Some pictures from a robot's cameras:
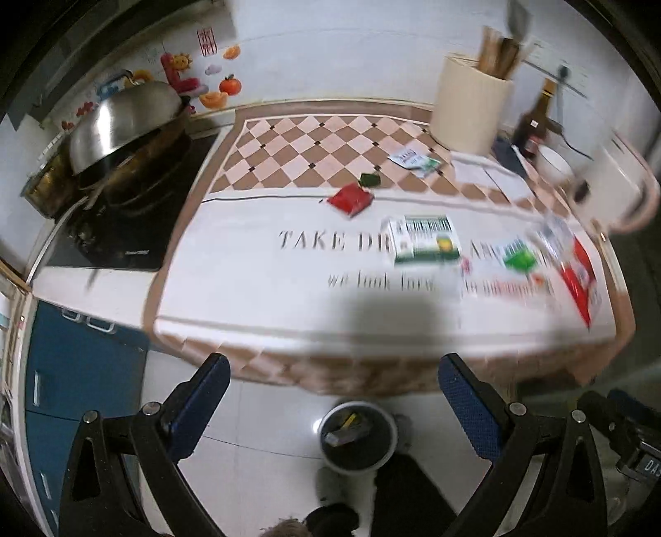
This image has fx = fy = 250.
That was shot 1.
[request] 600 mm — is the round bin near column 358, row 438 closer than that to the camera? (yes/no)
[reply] no
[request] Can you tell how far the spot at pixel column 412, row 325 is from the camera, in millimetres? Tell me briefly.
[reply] I'd say 291 mm.
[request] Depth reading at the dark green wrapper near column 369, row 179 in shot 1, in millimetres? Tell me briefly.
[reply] Its depth is about 403 mm.
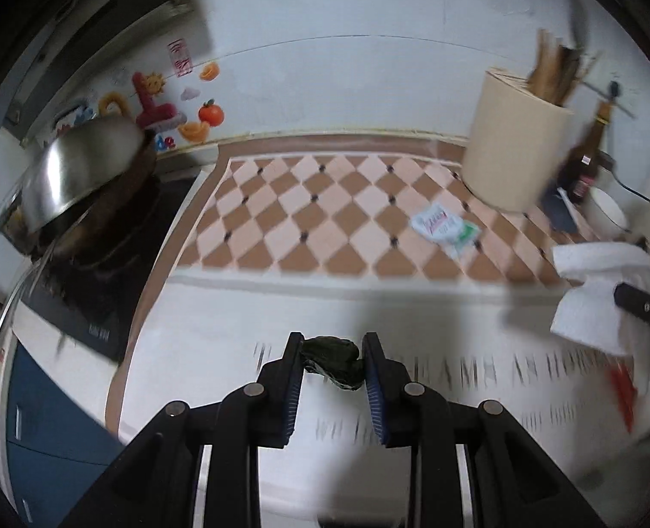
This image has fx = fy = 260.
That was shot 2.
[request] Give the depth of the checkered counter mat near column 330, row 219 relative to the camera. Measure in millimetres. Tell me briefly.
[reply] That's 376 mm.
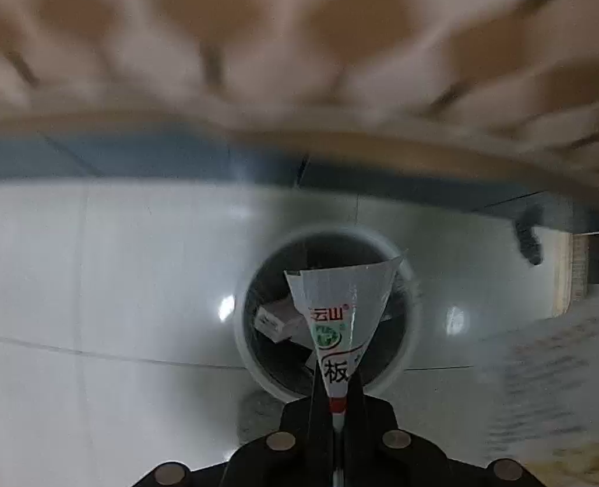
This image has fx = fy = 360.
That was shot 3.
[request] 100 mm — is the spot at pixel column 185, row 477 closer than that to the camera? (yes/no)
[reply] yes
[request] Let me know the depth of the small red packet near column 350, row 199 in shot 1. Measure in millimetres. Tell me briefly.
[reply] It's about 381 mm away.
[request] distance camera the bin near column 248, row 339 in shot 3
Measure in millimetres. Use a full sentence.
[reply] The camera is 476 mm from the bin near column 248, row 339 in shot 3.
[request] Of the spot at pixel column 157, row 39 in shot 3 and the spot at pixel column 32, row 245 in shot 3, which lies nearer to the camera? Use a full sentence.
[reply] The spot at pixel column 157, row 39 in shot 3 is closest.
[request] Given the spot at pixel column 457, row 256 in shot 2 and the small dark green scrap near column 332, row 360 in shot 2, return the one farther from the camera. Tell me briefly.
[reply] Farther: the spot at pixel column 457, row 256 in shot 2
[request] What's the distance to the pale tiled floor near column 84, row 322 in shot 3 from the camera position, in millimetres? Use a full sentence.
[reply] The camera is 666 mm from the pale tiled floor near column 84, row 322 in shot 3.
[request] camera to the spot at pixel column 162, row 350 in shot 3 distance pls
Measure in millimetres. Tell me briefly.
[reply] 683 mm or so.
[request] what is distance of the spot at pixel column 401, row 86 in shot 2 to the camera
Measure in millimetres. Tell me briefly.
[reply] Approximately 381 mm.
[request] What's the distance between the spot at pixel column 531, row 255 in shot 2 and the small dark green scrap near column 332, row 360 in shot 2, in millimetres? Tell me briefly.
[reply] My estimate is 360 mm.
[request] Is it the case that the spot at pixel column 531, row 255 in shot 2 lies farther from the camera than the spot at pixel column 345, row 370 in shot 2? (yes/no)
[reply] yes
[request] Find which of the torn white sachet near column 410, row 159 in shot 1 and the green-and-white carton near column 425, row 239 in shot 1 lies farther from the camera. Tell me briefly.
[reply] The torn white sachet is the more distant one.
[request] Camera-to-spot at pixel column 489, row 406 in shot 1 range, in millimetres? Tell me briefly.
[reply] It's roughly 68 mm from the lens.
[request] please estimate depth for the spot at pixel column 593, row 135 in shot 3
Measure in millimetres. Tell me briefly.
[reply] 156 mm or so.
